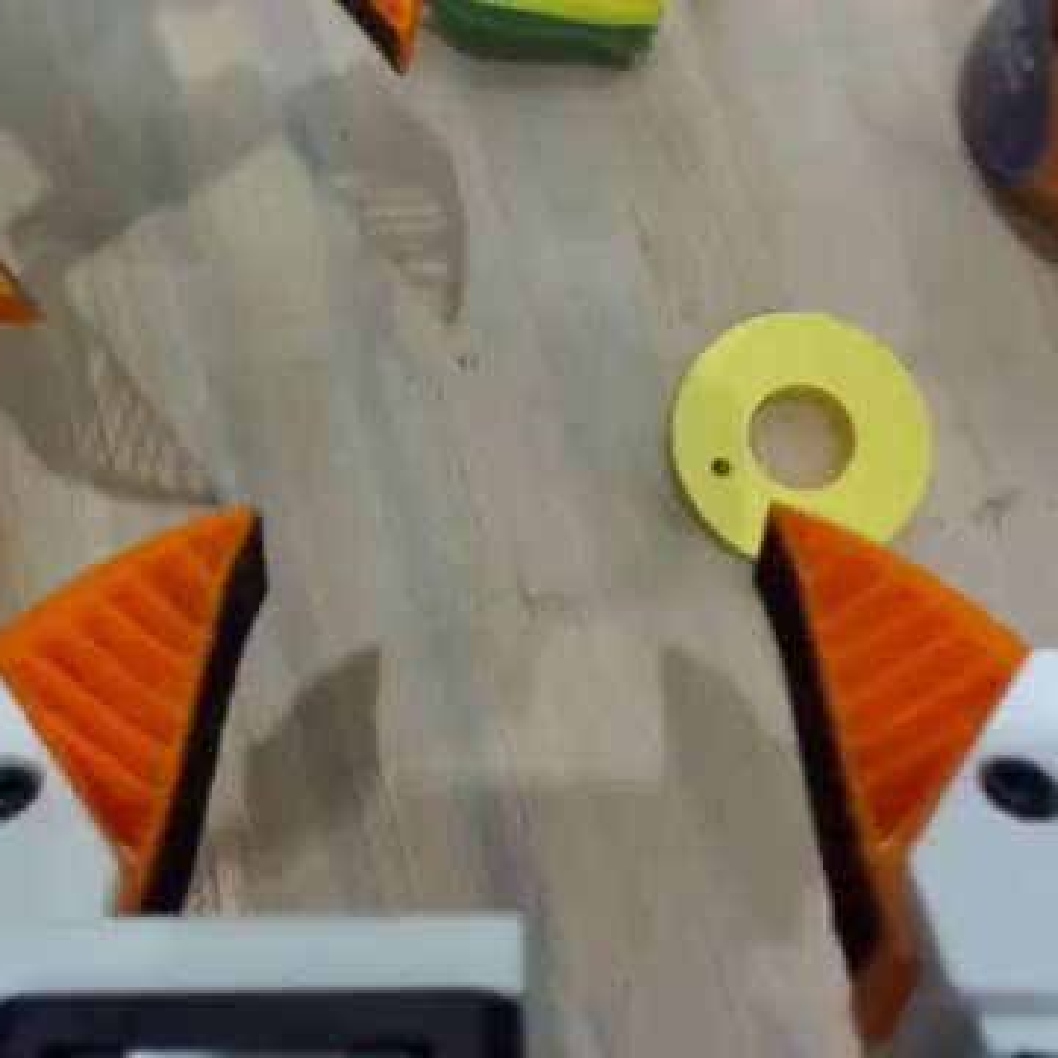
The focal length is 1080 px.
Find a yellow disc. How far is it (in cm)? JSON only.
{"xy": [806, 354], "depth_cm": 37.0}
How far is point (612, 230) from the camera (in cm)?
39.2
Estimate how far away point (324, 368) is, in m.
0.383
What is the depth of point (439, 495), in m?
0.375
